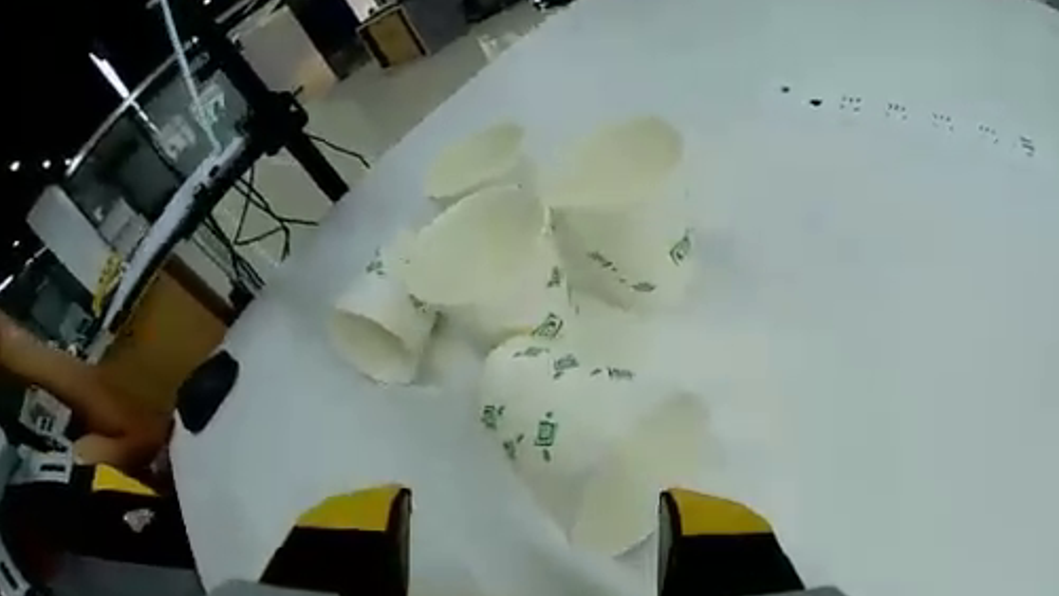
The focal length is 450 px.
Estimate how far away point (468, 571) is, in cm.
17.9
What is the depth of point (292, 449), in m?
0.282
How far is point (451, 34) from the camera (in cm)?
425.0
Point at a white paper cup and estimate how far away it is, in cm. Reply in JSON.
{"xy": [482, 265], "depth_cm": 19.5}
